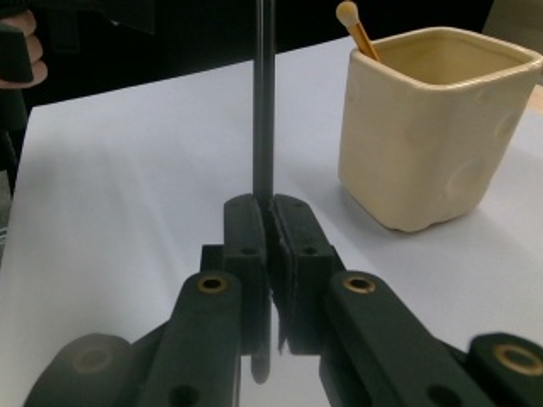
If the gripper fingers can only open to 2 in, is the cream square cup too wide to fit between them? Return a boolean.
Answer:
True
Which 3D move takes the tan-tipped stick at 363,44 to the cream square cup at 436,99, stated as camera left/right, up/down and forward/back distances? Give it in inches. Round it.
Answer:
1 in to the right / 2 in down / 2 in back.
